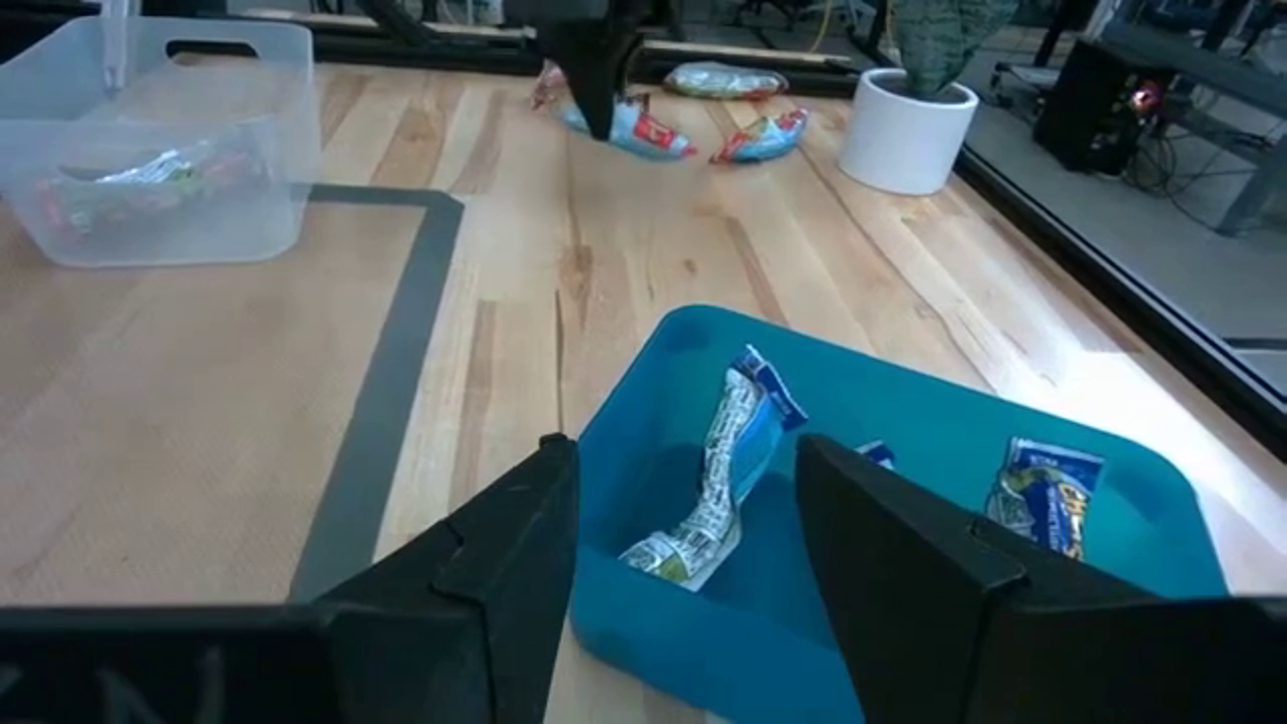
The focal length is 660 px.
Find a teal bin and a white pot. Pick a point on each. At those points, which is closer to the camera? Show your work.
Teal bin: pixel (730, 644), depth ≈ 17.5 cm
White pot: pixel (905, 139), depth ≈ 51.3 cm
Compare the depths: 17.5 < 51.3
Closer to the camera: teal bin
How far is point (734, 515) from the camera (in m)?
0.226
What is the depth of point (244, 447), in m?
0.268
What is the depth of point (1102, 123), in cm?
296.9
